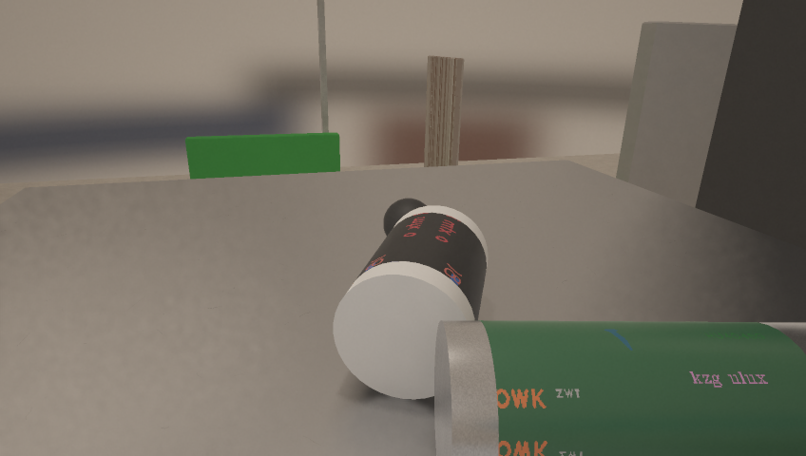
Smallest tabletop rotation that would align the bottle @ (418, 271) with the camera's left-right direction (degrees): 77
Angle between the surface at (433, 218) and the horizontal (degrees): 1
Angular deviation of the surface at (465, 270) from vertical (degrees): 42
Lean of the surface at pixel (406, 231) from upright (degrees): 70
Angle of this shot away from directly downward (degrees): 70
